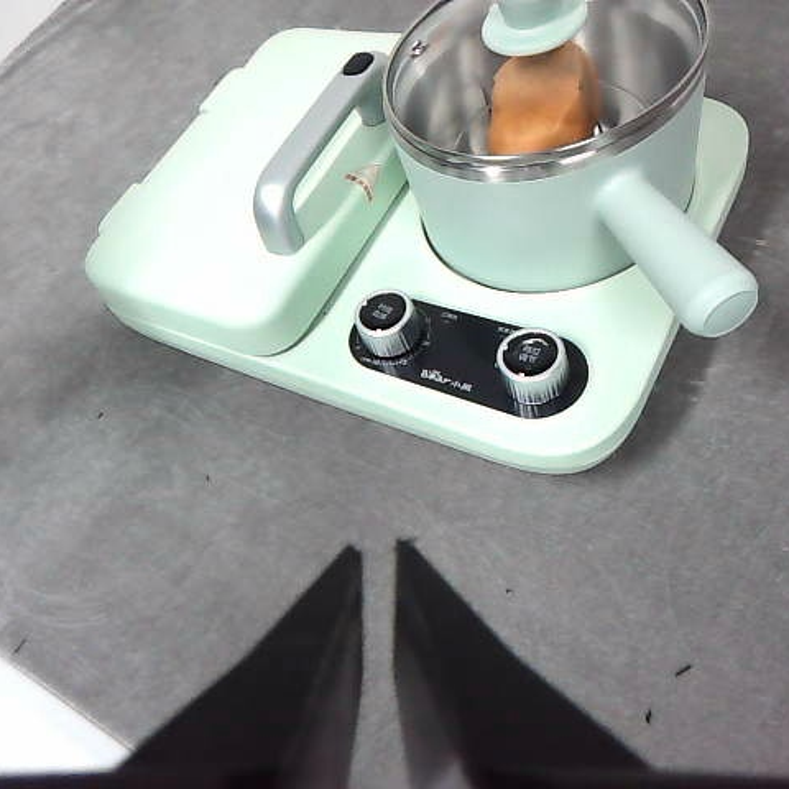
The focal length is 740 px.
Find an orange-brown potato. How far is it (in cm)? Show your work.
Pixel: (546, 94)
Endpoints: (492, 114), (597, 85)
Size in pixels = sqrt((597 - 492)^2 + (114 - 85)^2) = 109 px
Real size: about 5.2 cm
Depth = focal length * real size / size in pixels = 740 * 5.2 / 109 = 35.3 cm
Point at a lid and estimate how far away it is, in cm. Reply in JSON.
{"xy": [648, 45], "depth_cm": 36.6}
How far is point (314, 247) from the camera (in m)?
0.426
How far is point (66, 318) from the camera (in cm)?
58.9
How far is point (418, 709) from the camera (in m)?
0.097
